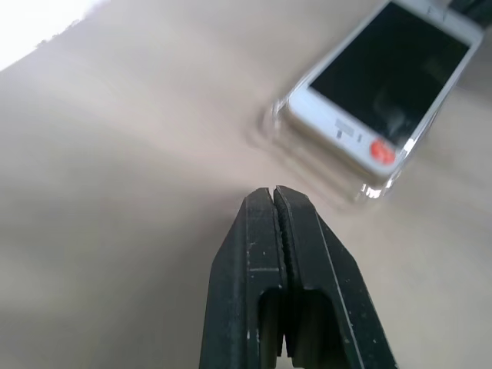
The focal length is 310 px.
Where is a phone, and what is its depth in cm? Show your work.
Pixel: (370, 100)
Edge pixels: (340, 46), (437, 110)
Span in pixels = √((437 − 340)² + (110 − 46)²) = 116 px
Physical span ≈ 5.1 cm
Depth = focal length × physical span / span in pixels = 310 × 5.1 / 116 = 13.6 cm
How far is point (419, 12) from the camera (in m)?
0.155
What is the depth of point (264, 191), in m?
0.098
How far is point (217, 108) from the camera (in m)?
0.122
